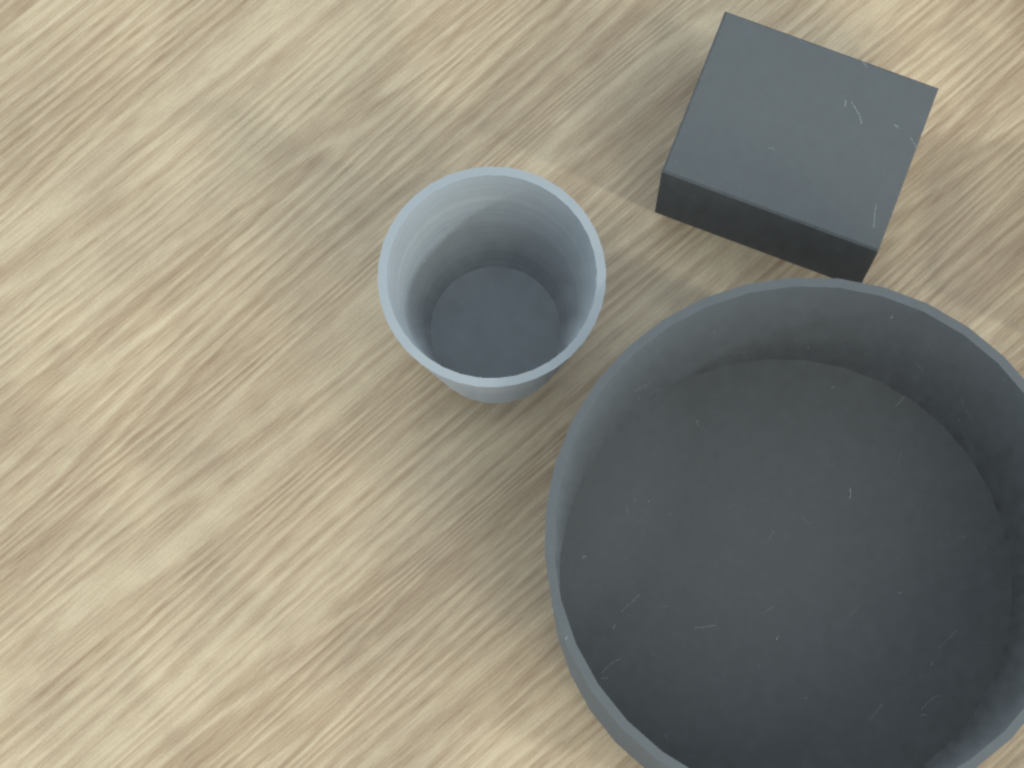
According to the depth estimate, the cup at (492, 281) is 843mm from the camera.
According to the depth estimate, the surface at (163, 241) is 852mm from the camera.
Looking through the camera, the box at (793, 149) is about 805mm away.
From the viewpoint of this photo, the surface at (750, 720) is 807mm away.
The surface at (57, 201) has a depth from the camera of 855mm.
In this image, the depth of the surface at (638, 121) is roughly 860mm.
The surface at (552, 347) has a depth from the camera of 837mm.
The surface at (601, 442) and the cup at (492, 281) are 74mm apart.
